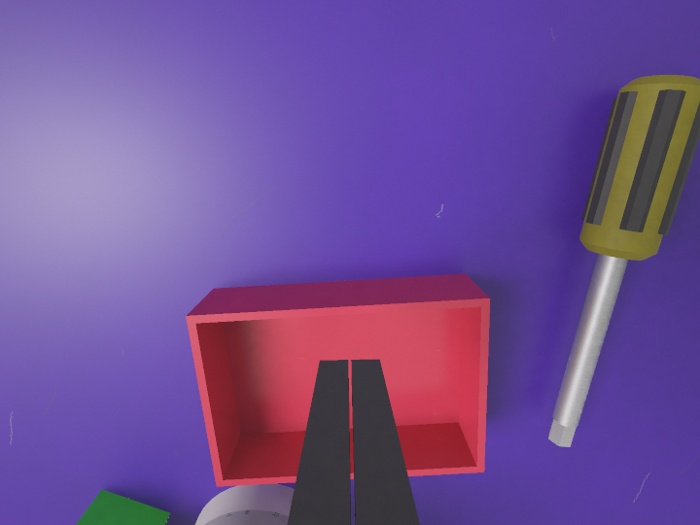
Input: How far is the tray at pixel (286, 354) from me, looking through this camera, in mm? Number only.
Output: 165
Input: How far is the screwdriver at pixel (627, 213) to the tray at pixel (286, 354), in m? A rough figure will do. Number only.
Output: 0.13
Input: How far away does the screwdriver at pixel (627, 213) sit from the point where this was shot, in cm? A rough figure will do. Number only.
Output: 13
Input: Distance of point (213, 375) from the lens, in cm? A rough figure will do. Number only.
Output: 15
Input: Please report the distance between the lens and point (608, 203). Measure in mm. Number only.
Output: 134
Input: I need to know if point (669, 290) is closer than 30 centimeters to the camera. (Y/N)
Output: Y
